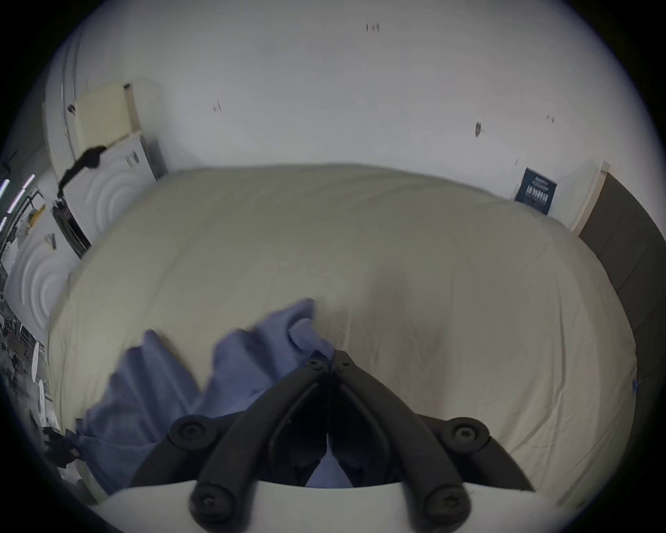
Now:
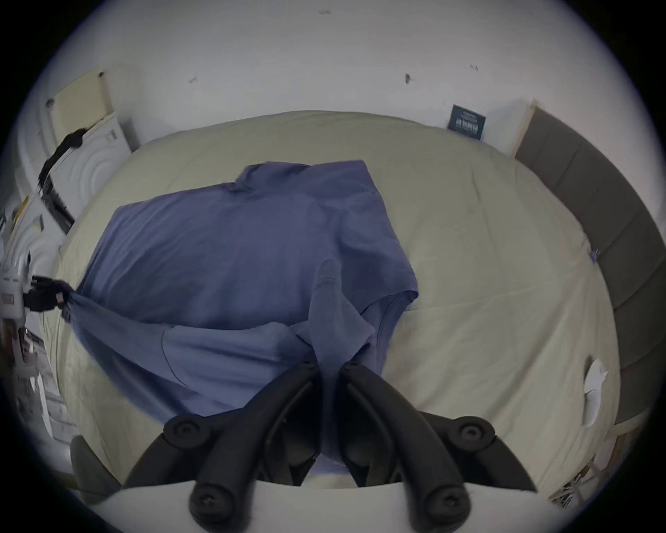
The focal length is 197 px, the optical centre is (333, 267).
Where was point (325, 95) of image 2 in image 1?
[377, 148]
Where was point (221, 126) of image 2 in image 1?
[248, 177]
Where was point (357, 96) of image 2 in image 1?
[416, 153]
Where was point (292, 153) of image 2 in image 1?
[330, 278]
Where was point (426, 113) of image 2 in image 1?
[496, 180]
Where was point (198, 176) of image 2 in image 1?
[194, 285]
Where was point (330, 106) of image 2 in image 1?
[382, 163]
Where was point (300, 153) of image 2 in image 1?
[343, 281]
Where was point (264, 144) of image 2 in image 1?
[290, 238]
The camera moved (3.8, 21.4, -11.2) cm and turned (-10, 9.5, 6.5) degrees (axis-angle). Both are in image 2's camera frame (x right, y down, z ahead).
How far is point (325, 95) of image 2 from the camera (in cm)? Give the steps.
Same point in image 1: (377, 148)
Lens distortion: too large to triangulate
Depth by eye ≈ 61.8 cm
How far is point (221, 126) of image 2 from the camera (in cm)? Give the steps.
Same point in image 1: (248, 177)
Lens distortion: too large to triangulate
Depth by eye ≈ 58.1 cm
